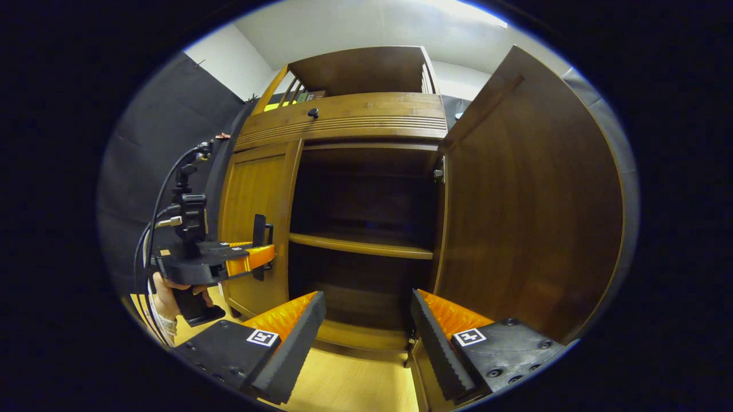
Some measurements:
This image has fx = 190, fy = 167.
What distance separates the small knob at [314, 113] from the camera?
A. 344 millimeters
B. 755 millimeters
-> A
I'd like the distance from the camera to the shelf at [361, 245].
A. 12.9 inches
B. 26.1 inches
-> A
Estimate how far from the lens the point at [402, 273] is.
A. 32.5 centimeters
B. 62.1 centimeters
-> B
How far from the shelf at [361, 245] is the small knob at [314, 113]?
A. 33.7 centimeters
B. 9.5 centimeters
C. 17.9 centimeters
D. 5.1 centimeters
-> A
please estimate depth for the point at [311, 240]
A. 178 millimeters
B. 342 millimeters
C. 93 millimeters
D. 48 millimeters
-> B
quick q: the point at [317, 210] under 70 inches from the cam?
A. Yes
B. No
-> A
